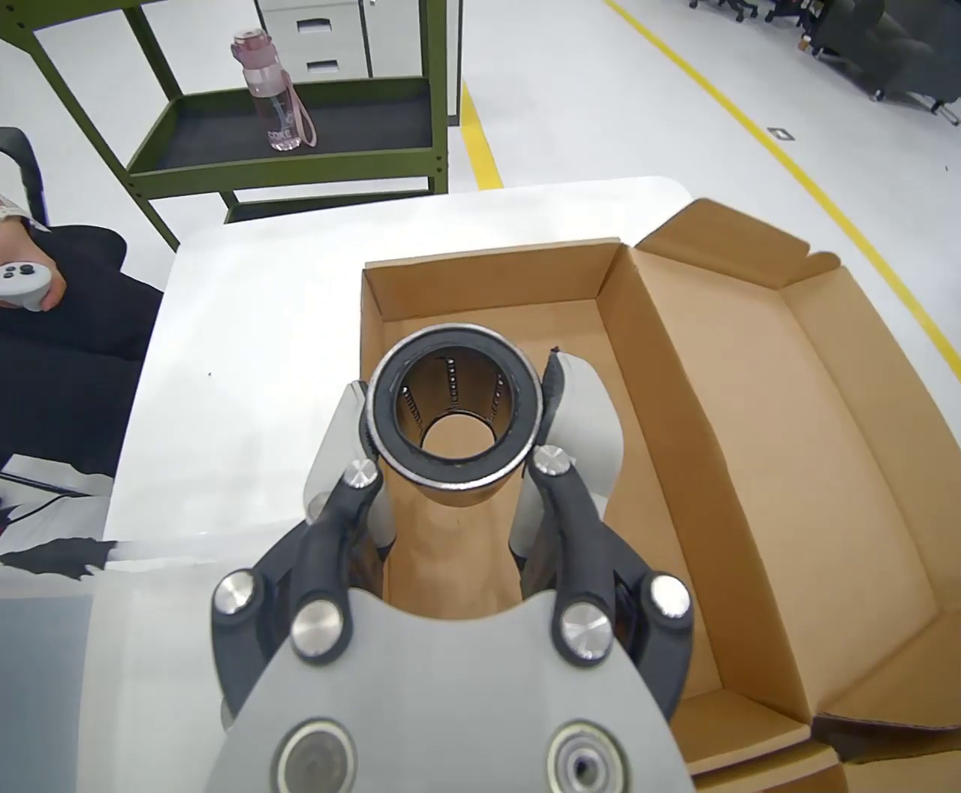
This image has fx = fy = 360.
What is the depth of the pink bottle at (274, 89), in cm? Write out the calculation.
Real size ≈ 8.3 cm
Opposite edges: (253, 98), (291, 83)
Size in pixels = √((291 − 253)² + (98 − 83)²) = 41 px
Depth = focal length × real size / size in pixels = 360 × 8.3 / 41 = 72.9 cm
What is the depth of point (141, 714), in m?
0.20
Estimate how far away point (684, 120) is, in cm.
154.0
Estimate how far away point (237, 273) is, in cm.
36.8
